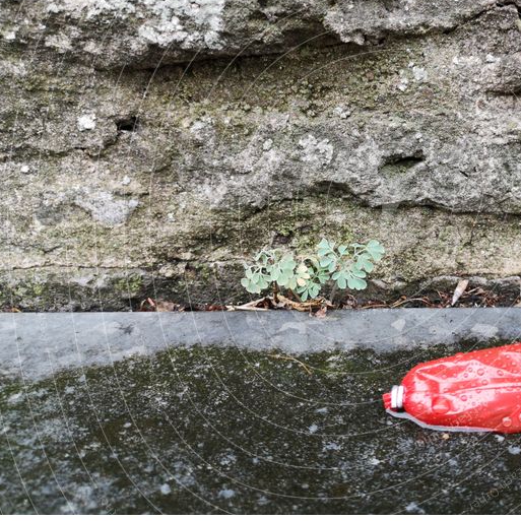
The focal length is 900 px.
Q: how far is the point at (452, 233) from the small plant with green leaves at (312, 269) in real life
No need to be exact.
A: About 8 cm.
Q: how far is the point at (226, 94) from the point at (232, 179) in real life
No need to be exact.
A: About 4 cm.
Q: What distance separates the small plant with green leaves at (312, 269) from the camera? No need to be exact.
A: Depth: 47 cm.
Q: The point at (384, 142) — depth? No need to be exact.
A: It's 47 cm away.
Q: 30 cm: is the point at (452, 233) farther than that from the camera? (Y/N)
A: Y
